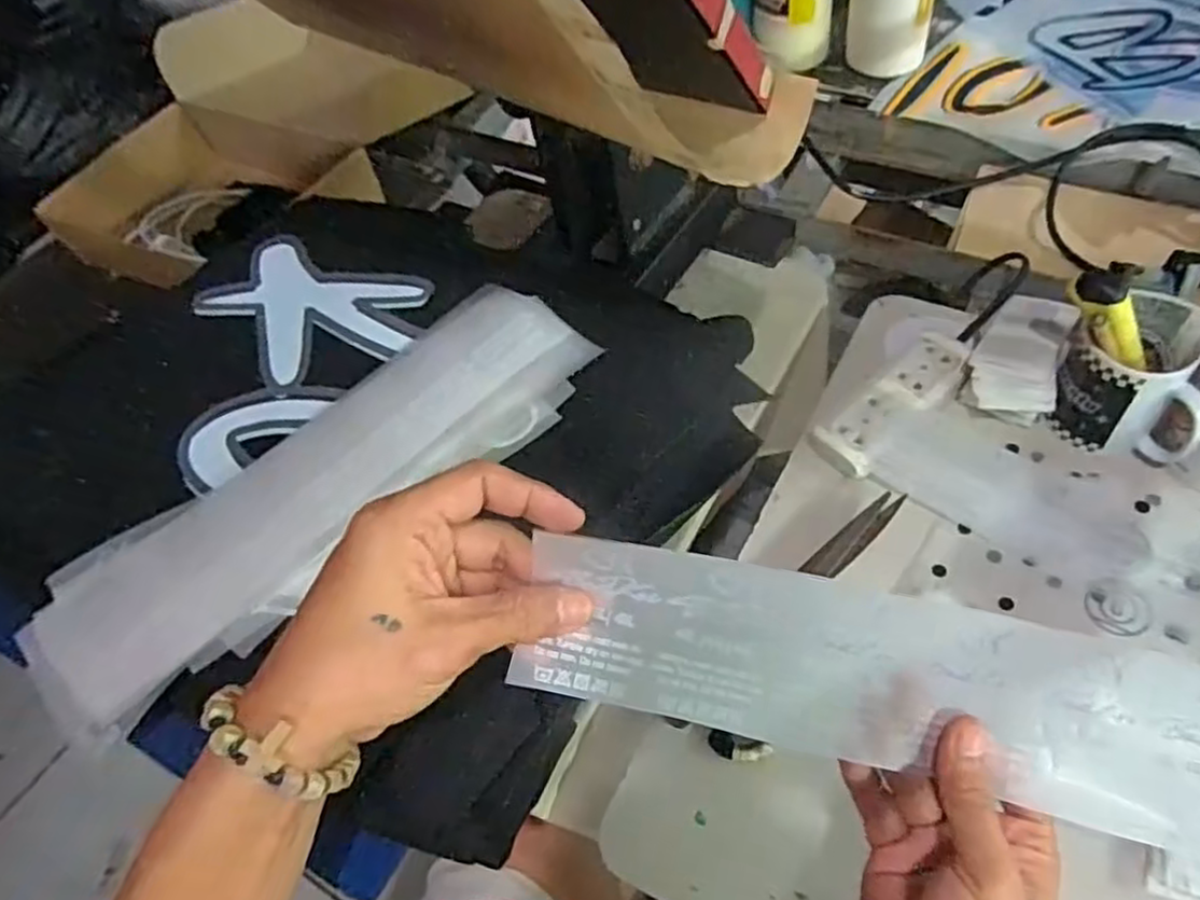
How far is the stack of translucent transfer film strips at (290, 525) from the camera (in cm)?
44.6
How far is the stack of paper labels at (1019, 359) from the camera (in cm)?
62.5
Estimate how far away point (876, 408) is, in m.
0.616
